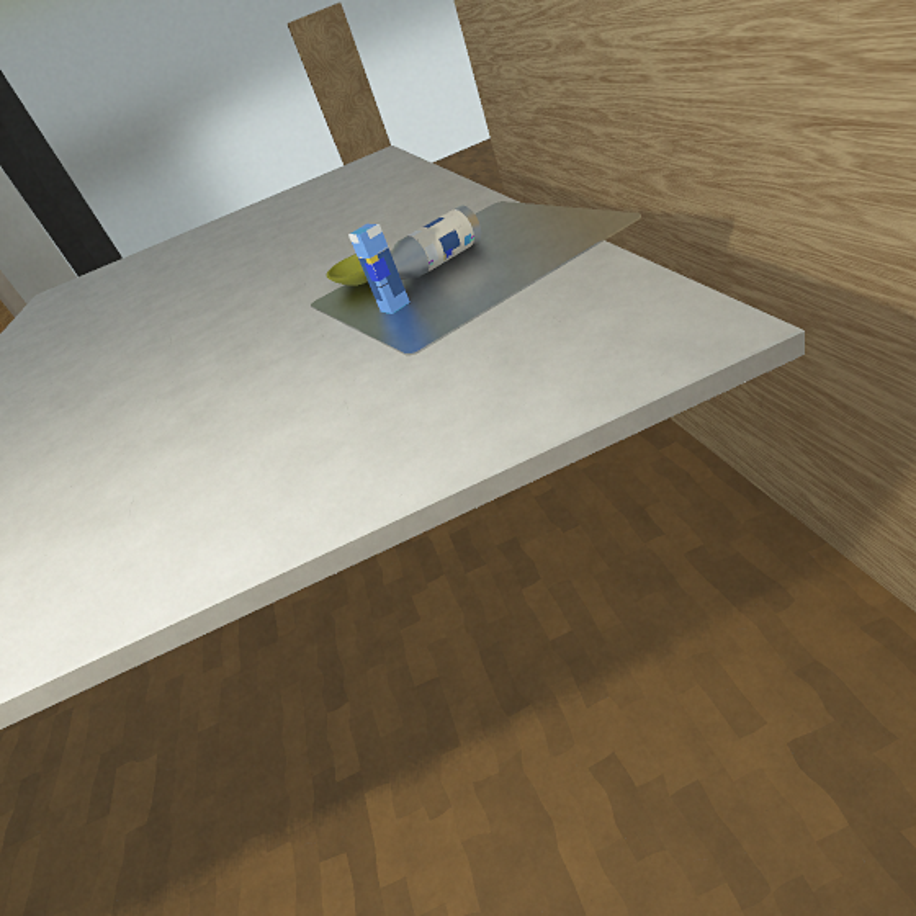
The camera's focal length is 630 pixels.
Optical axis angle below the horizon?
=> Roughly 35 degrees.
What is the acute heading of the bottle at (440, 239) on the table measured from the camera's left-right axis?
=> Roughly 38 degrees.
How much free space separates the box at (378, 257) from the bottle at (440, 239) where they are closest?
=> Roughly 1 inch.
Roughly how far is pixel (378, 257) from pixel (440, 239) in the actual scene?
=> Roughly 5 inches.
